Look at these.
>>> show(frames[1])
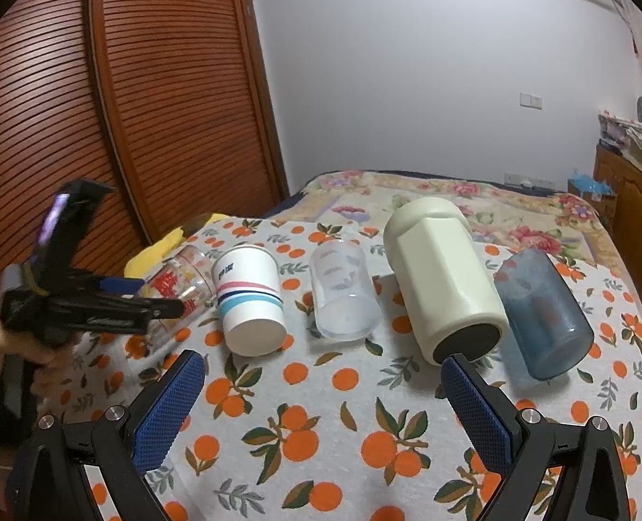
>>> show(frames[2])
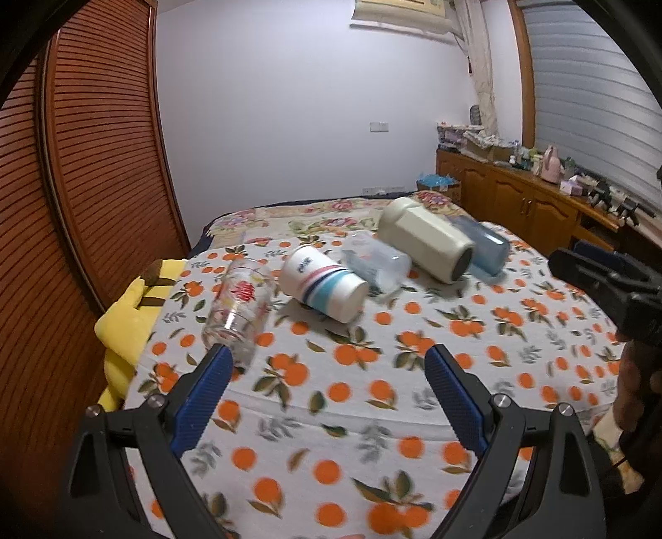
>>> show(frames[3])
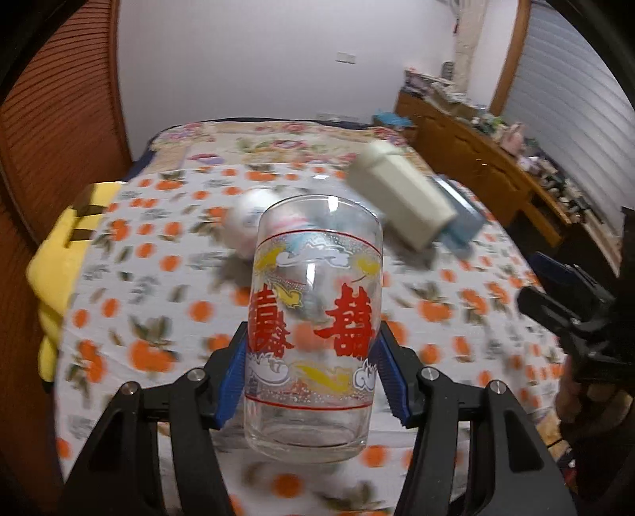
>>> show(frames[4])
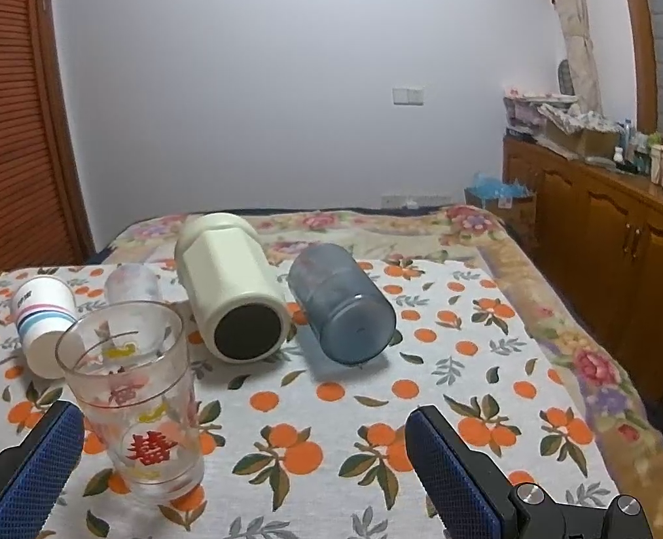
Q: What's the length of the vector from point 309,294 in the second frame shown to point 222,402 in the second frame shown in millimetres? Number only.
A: 145
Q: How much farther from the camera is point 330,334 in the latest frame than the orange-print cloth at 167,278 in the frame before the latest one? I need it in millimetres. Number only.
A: 92
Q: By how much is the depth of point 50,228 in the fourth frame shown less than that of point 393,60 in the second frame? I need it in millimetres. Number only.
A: 534
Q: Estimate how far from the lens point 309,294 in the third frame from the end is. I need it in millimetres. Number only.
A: 277
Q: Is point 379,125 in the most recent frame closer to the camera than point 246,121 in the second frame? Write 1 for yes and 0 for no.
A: 0
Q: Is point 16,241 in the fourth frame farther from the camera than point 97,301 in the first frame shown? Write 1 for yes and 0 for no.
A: 1
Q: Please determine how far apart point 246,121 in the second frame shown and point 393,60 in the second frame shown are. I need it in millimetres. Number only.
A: 1373
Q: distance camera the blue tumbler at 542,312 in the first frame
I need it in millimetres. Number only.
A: 166
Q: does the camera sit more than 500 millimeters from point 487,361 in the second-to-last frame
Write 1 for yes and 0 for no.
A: 0
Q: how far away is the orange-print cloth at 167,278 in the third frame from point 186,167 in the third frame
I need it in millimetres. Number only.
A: 725
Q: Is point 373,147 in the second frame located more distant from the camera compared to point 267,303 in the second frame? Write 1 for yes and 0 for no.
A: 1
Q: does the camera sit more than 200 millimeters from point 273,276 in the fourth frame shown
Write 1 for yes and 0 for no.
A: 1
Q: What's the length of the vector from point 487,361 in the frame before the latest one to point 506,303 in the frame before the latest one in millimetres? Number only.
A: 113
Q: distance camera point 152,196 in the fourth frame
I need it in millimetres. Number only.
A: 2219
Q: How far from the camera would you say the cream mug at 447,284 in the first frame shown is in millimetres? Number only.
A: 185
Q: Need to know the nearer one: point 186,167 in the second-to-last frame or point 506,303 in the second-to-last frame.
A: point 506,303 in the second-to-last frame
